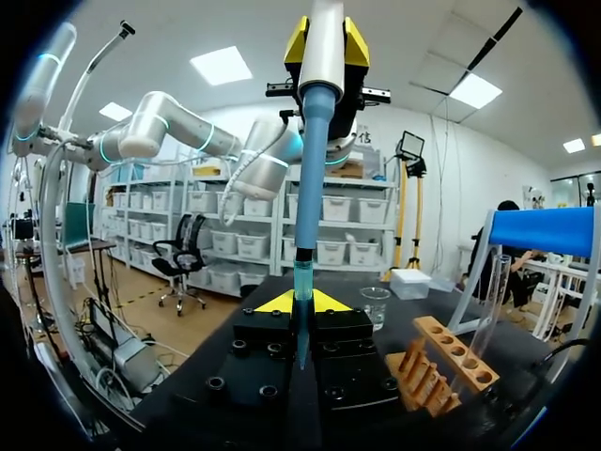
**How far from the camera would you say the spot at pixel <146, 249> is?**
226.5 cm.

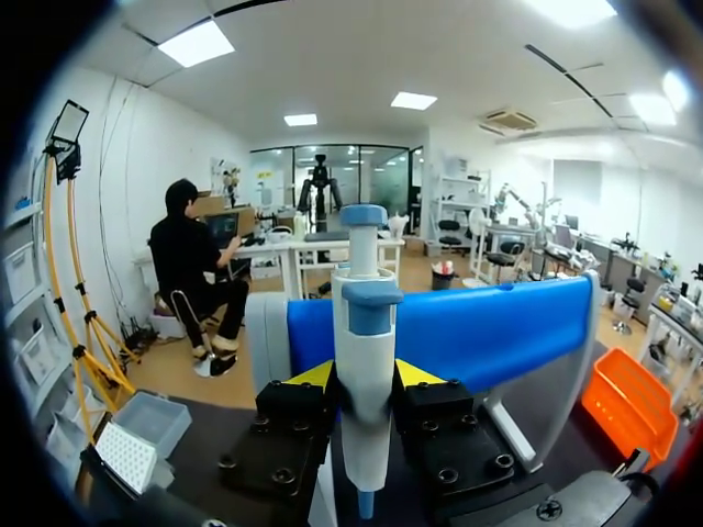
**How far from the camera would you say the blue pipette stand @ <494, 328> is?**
12.4 cm.

